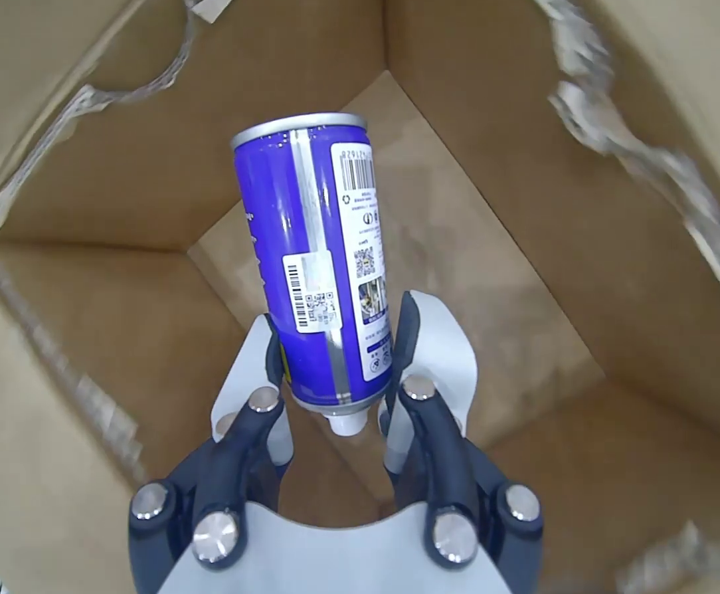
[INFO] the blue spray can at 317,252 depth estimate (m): 0.096
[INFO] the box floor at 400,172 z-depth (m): 0.250
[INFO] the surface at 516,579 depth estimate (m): 0.064
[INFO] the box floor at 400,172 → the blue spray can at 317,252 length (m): 0.180
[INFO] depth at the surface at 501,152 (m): 0.180
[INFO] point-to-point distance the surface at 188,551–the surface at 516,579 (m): 0.067
